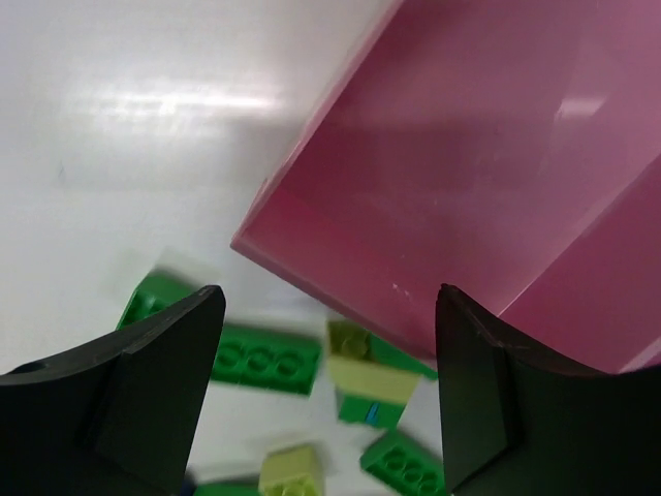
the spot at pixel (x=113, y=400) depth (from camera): 8 centimetres.
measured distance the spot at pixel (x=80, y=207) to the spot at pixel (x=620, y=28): 25 centimetres.
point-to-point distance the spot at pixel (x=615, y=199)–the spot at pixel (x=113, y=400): 22 centimetres.
